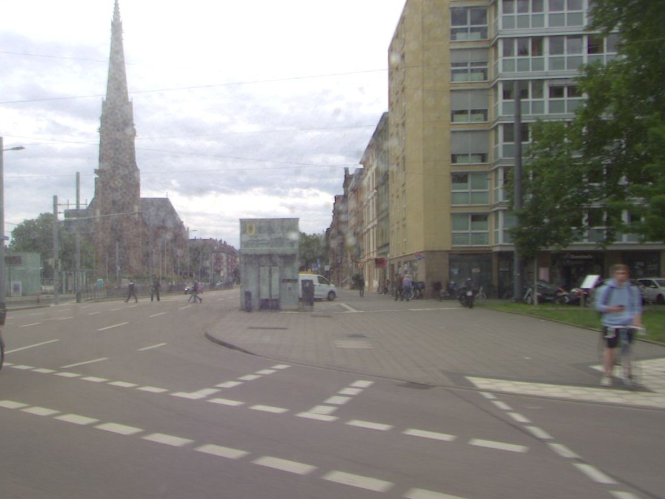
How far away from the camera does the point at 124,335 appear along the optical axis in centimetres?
1557

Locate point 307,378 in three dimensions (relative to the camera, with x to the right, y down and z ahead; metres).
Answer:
(-0.44, 2.10, 9.57)

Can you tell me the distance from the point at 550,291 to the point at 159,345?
85.6 feet

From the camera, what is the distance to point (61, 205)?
35917mm

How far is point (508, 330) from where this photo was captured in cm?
1710

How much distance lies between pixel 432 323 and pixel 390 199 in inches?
1429

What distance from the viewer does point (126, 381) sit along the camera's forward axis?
8465 mm

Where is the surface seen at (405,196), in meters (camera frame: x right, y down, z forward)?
(5.88, -4.20, 48.96)

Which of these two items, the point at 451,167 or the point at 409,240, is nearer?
the point at 451,167

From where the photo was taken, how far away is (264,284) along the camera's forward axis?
1191 inches

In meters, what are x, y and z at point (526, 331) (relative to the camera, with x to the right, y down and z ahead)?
(5.37, 2.25, 16.87)

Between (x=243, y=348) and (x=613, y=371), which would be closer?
(x=613, y=371)

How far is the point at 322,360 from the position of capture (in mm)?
11588

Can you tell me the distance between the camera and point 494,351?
42.7ft

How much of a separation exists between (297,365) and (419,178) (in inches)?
1268

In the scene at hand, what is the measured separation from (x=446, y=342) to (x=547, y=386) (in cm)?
539

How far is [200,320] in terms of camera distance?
853 inches

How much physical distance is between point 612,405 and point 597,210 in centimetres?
2668

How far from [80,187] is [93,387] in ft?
115

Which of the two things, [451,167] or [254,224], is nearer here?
[254,224]

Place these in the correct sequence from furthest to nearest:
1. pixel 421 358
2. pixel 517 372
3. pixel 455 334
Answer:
pixel 455 334, pixel 421 358, pixel 517 372

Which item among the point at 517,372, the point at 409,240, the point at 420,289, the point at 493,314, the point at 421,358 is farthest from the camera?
the point at 409,240

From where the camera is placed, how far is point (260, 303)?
3000cm
